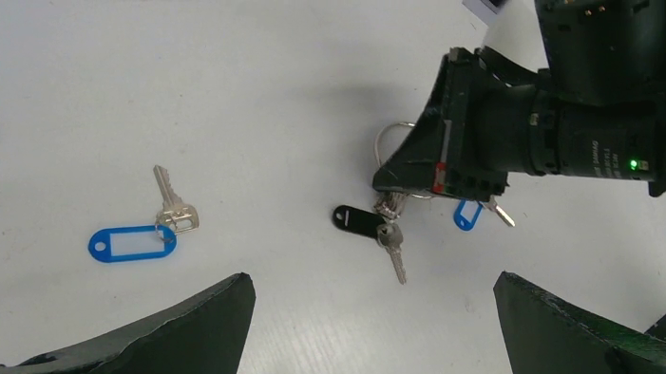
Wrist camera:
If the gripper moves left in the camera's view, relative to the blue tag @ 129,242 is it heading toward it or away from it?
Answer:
Toward it
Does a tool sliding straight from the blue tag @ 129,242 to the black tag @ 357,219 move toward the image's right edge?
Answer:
Yes
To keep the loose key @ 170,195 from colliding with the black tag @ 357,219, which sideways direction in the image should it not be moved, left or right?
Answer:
Right
